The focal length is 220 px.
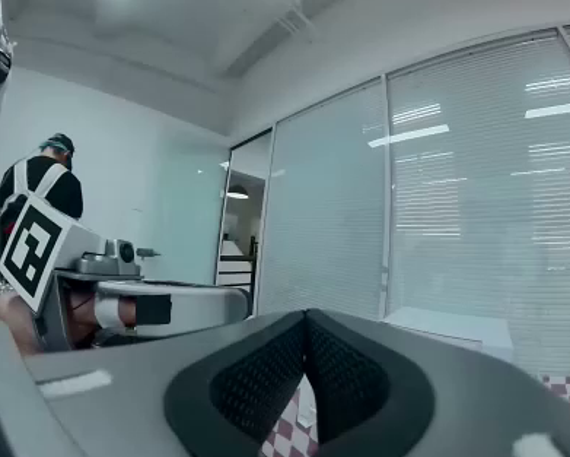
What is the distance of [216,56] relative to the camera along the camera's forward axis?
250.1 cm

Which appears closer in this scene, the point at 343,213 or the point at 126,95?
the point at 343,213

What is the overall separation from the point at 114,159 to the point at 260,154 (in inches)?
67.53

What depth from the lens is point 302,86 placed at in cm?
186.2

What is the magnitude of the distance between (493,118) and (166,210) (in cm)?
309.3

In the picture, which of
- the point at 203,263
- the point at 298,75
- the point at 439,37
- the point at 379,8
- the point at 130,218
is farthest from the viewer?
the point at 203,263

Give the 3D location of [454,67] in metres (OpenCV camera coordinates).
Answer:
(0.991, -0.945, 0.875)

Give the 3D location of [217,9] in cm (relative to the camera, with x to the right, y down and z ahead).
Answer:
(-86.2, -247.8, 181.1)

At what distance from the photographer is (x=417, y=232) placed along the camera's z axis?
105.1cm

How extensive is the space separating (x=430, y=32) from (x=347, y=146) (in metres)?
1.008

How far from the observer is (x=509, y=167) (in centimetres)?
70.2

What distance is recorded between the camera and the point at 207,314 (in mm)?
135

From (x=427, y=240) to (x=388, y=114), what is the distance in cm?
83.2

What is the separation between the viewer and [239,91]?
2931 millimetres

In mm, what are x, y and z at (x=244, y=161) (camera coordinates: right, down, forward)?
(-539, -860, 2760)

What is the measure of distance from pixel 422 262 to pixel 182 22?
3.543 meters

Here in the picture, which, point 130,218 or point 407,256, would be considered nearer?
point 407,256

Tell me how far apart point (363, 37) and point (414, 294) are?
195.0cm

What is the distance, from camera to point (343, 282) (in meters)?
1.383

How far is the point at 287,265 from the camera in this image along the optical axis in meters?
1.801

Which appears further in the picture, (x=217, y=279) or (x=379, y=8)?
(x=217, y=279)

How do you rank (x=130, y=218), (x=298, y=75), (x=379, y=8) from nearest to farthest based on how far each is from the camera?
1. (x=379, y=8)
2. (x=298, y=75)
3. (x=130, y=218)

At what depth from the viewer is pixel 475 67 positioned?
776 mm
